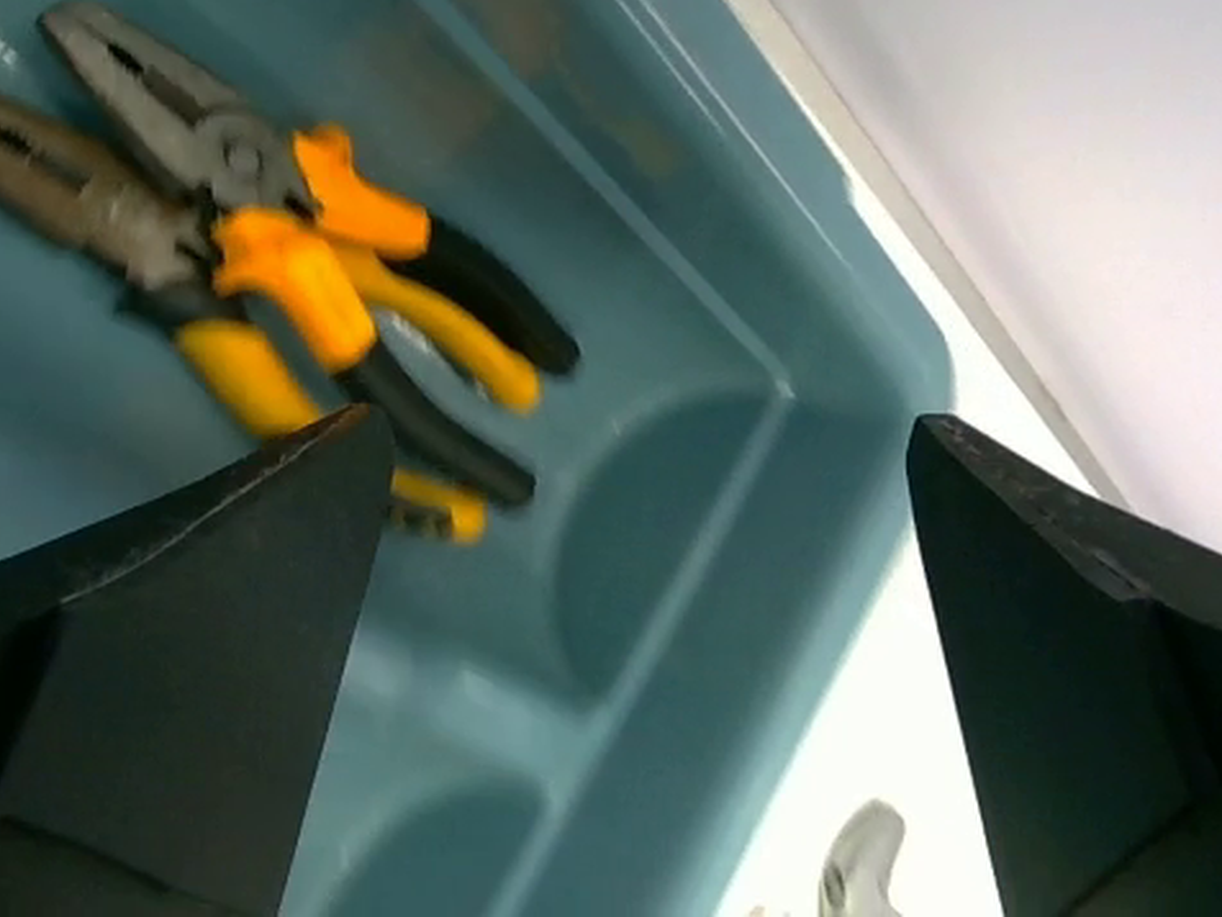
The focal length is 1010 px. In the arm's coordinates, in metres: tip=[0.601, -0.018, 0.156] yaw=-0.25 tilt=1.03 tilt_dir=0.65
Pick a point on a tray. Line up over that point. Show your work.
Tray: at (650, 157)
Spot straight below the gripper: (356, 352)
Offset right in the picture ≈ 0.049 m
Offset up in the picture ≈ 0.040 m
Picture right, in the arm's axes = (cos(yaw), sin(yaw)) = (cos(-0.25), sin(-0.25)) = (0.969, -0.247)
Picture up, in the arm's axes = (-sin(yaw), cos(yaw)) = (0.247, 0.969)
Move = offset right × picture right + offset up × picture up = 0.049 × (0.969, -0.247) + 0.040 × (0.247, 0.969) = (0.057, 0.027) m
Goal = tip + move = (0.601, -0.018) + (0.057, 0.027) = (0.658, 0.009) m
Length of the move = √(0.057² + 0.027²) = 0.063 m
Lined up before the move (within 0.02 m)? 0.063 ≥ 0.02, so no
